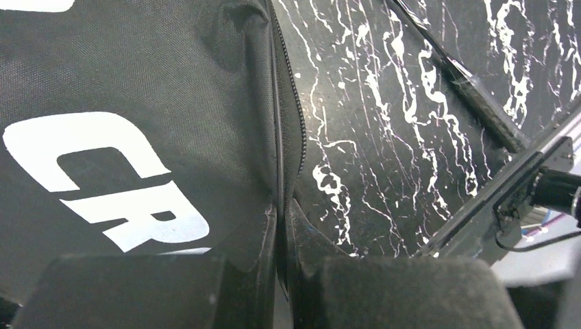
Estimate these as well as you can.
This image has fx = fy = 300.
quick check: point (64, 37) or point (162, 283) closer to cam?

point (162, 283)

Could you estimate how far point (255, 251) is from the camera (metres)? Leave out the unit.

0.079

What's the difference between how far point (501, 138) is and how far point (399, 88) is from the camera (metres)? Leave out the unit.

0.079

